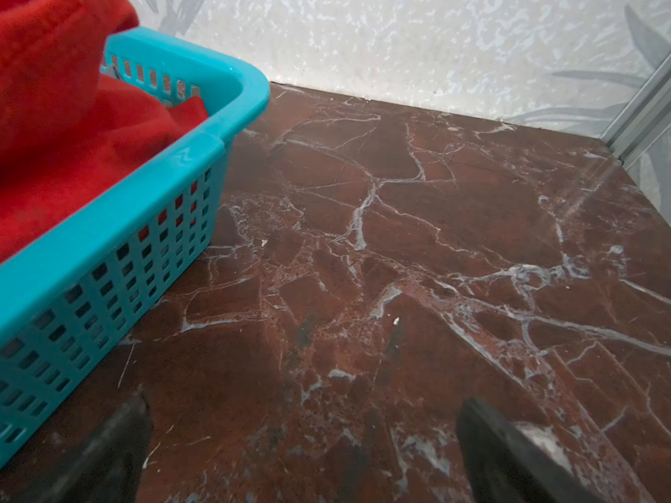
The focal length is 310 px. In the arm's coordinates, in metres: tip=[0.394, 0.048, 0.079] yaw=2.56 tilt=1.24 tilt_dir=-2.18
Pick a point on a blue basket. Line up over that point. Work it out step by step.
Blue basket: at (7, 324)
Going straight down, the gripper lands at: (286, 461)
Offset right in the picture ≈ -0.070 m
Offset up in the picture ≈ 0.008 m
Picture right, in the arm's axes = (cos(yaw), sin(yaw)) = (cos(2.56), sin(2.56)) = (-0.836, 0.549)
Picture up, in the arm's axes = (-sin(yaw), cos(yaw)) = (-0.549, -0.836)
Move = offset right · picture right + offset up · picture up = -0.070 · (-0.836, 0.549) + 0.008 · (-0.549, -0.836) = (0.054, -0.045) m
New position = tip + move = (0.394, 0.048) + (0.054, -0.045) = (0.448, 0.003) m
Distance to move = √(0.054² + (-0.045)²) = 0.070 m
Lined up before moving (within 0.02 m)? 0.070 ≥ 0.02, so no
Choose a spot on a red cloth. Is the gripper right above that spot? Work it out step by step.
Red cloth: at (3, 134)
Going straight down, the gripper lands at: (286, 461)
Offset right in the picture ≈ -0.075 m
Offset up in the picture ≈ 0.040 m
Picture right, in the arm's axes = (cos(yaw), sin(yaw)) = (cos(2.56), sin(2.56)) = (-0.836, 0.549)
Picture up, in the arm's axes = (-sin(yaw), cos(yaw)) = (-0.549, -0.836)
Move = offset right · picture right + offset up · picture up = -0.075 · (-0.836, 0.549) + 0.040 · (-0.549, -0.836) = (0.041, -0.075) m
New position = tip + move = (0.394, 0.048) + (0.041, -0.075) = (0.435, -0.027) m
Distance to move = √(0.041² + (-0.075)²) = 0.085 m
Lined up (within 0.02 m)? 0.085 ≥ 0.02, so no
